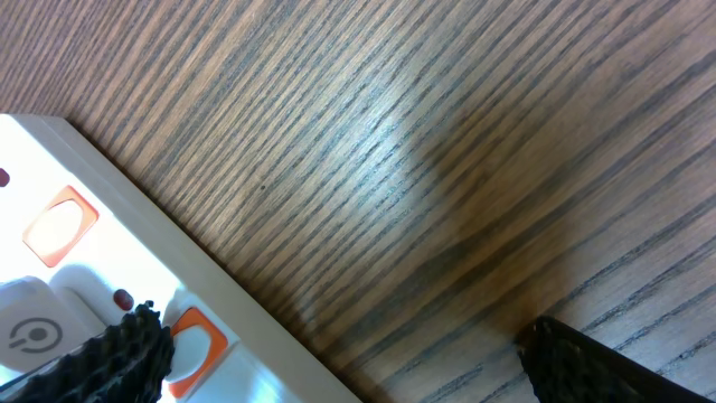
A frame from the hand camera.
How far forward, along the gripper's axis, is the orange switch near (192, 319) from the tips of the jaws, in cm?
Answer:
0.9cm
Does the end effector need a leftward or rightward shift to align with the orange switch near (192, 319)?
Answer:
left
